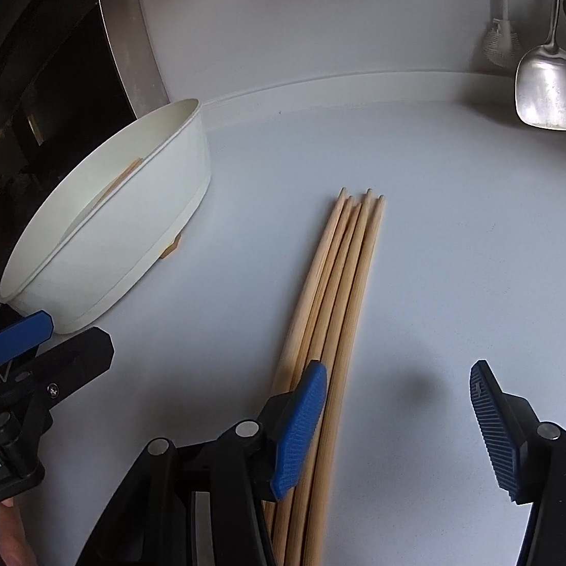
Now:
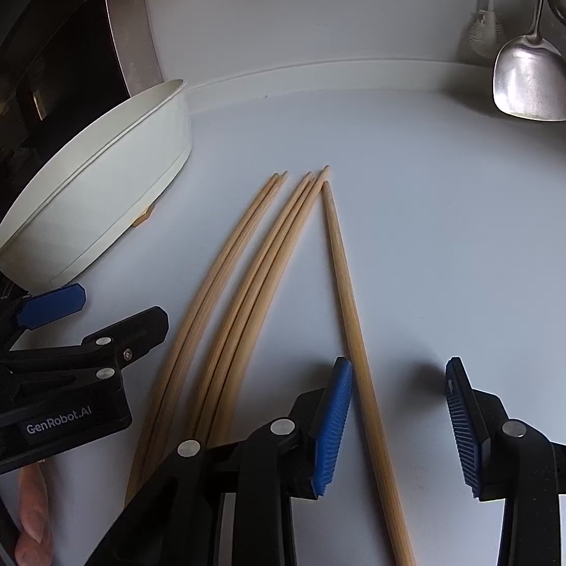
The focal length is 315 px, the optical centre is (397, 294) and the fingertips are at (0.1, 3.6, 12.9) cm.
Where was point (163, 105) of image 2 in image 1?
[183, 130]
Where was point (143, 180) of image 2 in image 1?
[168, 211]
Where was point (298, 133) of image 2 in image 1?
[326, 153]
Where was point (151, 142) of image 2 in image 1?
[175, 171]
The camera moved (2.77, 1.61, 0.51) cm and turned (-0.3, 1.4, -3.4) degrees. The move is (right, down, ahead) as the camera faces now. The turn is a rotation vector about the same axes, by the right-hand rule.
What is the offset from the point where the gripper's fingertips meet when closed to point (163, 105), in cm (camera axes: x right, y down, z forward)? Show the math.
In image 1: (183, 130)
Lens distortion: too large to triangulate
Depth ~ 16.2 cm
Right of the camera ~ -18.5 cm
Down from the camera ~ -14.9 cm
From the fingertips = (right, down, depth) - fingertips = (-18.5, -14.9, 16.2) - (0.1, 3.6, 12.9) = (-18.6, -18.5, 3.3) cm
If I closed now, would that point be between the fingertips? no
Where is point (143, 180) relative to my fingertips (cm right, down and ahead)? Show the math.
In image 1: (168, 211)
Lens distortion: too large to triangulate
Depth ~ 17.5 cm
Right of the camera ~ -20.0 cm
Down from the camera ~ -9.0 cm
From the fingertips = (right, down, depth) - fingertips = (-20.0, -9.0, 17.5) - (0.1, 3.6, 12.9) = (-20.1, -12.6, 4.6) cm
If I closed now, would that point be between the fingertips? no
